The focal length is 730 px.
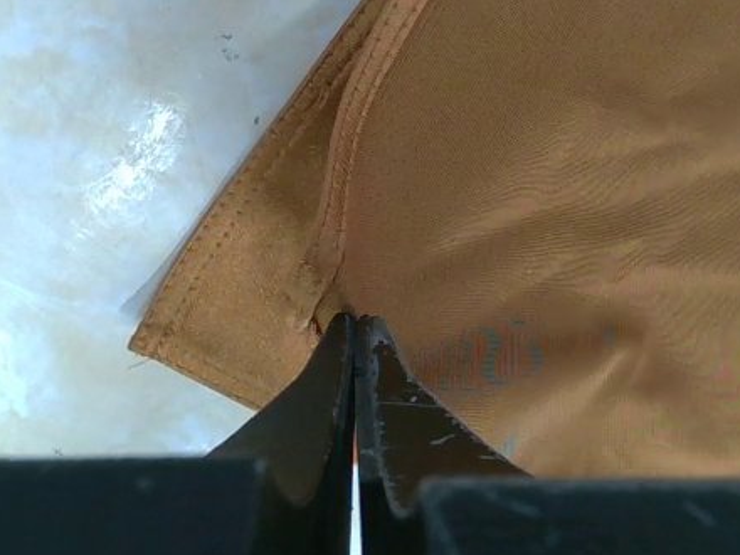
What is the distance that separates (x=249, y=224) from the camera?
0.584ft

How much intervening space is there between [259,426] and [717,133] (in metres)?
0.145

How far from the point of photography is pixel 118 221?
17.5 cm

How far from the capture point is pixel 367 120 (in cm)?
16.7

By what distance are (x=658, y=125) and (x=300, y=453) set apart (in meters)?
0.136

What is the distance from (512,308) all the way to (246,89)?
9.0cm

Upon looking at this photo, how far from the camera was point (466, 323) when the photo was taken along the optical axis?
197 mm

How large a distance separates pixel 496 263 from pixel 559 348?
34 mm

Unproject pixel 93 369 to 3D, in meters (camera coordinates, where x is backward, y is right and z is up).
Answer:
(-0.196, -0.075, -0.025)

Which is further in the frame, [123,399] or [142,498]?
[123,399]

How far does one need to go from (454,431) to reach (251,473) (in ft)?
0.190

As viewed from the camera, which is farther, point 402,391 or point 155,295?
point 155,295

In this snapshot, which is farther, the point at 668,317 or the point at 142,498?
the point at 668,317

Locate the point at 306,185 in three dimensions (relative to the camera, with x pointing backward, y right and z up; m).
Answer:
(-0.174, -0.015, 0.022)

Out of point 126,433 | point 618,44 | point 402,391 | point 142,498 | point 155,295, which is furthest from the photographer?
point 126,433

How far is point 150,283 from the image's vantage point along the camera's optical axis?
0.185 m

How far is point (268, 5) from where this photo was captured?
0.155m

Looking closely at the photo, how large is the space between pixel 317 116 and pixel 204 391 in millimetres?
85

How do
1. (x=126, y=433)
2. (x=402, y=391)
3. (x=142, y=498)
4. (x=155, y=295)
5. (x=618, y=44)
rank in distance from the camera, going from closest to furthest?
(x=142, y=498), (x=402, y=391), (x=618, y=44), (x=155, y=295), (x=126, y=433)

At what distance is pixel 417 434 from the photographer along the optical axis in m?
0.087

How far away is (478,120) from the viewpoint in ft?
0.559

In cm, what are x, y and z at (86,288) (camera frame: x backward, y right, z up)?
(-18.3, -7.2, -0.3)

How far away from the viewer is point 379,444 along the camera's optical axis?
0.084 meters
